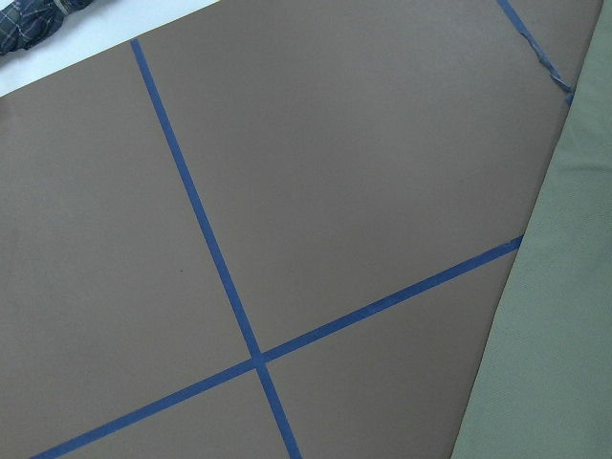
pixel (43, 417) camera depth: 42.6cm
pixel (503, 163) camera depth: 45.2cm
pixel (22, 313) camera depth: 45.2cm
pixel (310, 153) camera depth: 47.1cm
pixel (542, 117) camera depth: 46.0cm
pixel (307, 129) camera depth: 47.8cm
